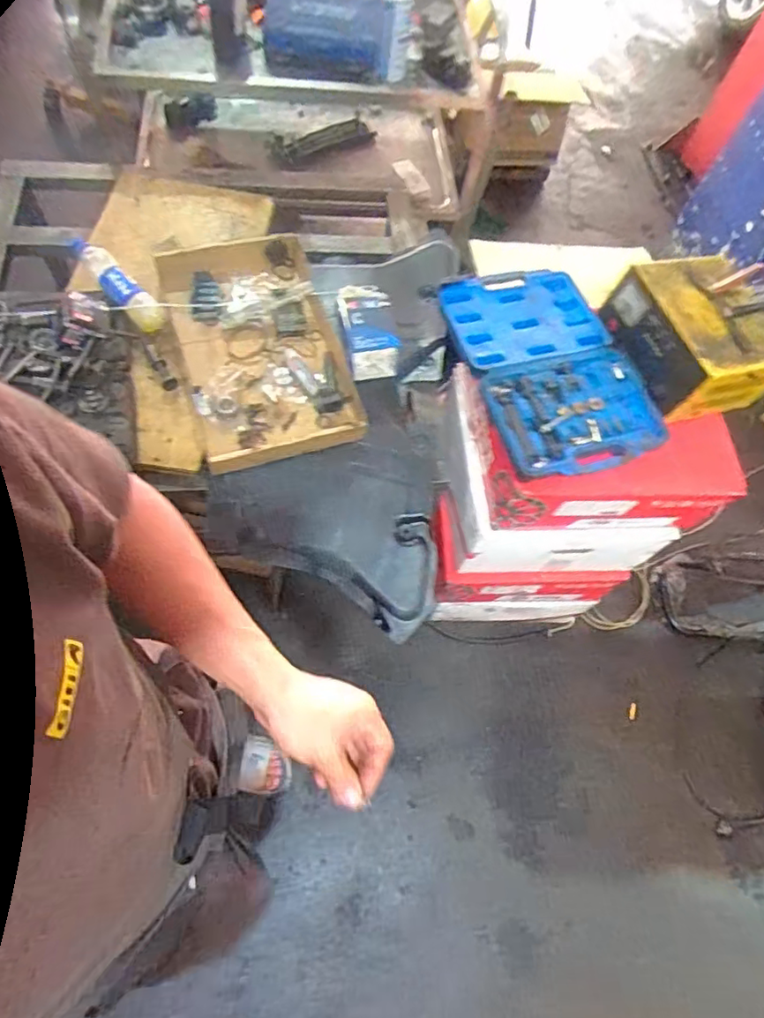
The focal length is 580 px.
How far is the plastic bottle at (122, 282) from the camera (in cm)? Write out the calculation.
Edges: (72, 240), (161, 329)
Real size ~ 26.6 cm
Size in pixels = sqrt((161 - 72)**2 + (329 - 240)**2) = 126 px
Depth = focal length * real size / size in pixels = 580 * 26.6 / 126 = 122.4 cm
